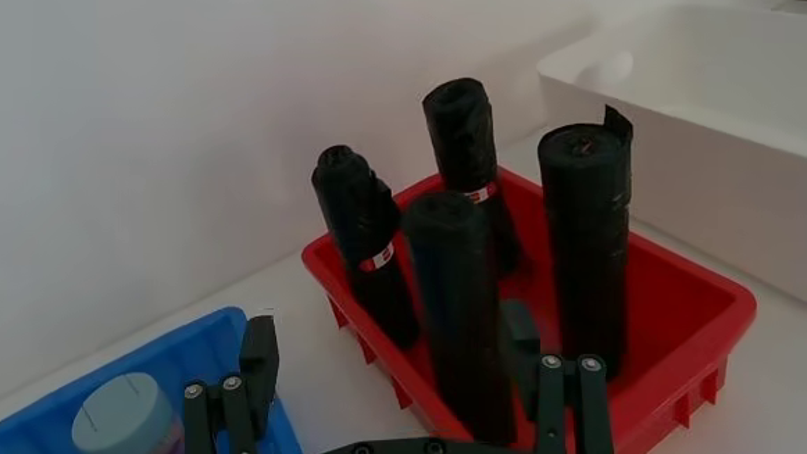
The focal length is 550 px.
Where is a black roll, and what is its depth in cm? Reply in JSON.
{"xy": [582, 157], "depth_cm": 27.3}
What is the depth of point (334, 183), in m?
0.33
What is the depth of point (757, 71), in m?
0.50
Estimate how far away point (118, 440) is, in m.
0.29
